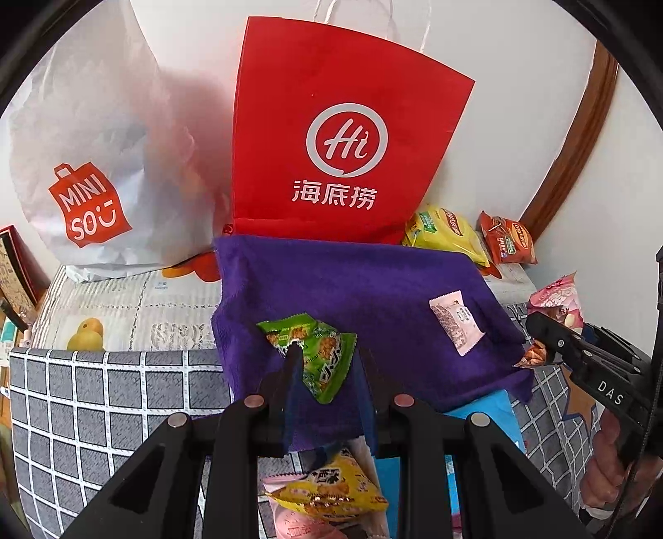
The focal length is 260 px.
(1) how about the surface at (542, 302), is it farther than 300 mm from the camera
True or false?
Solution: False
(2) how about the surface at (341, 138), is it farther than 100 mm from the camera
True or false?
Solution: True
(3) how about the surface at (406, 252), is it farther than 600 mm from the camera
True or false?
Solution: False
(4) how about the surface at (462, 333), is it farther than 500 mm from the camera
True or false?
Solution: False
(5) how about the surface at (509, 314), is it farther than 700 mm from the camera
True or false?
Solution: False
(6) how about the surface at (510, 160), is it farther than 220 mm from the camera
True or false?
Solution: True
(7) Say how far the surface at (509, 314) is from the surface at (510, 160). No need to be exact.
Solution: 326 mm
